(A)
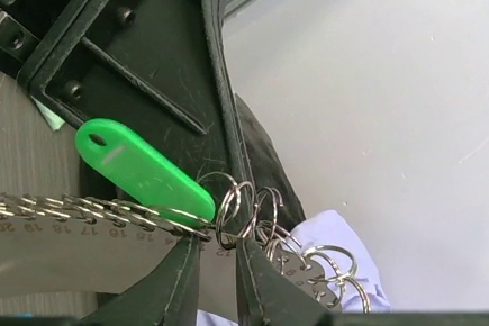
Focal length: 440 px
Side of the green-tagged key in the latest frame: left.
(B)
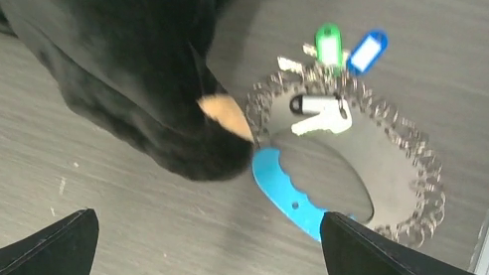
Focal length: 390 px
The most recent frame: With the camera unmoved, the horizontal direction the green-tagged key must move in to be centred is left.
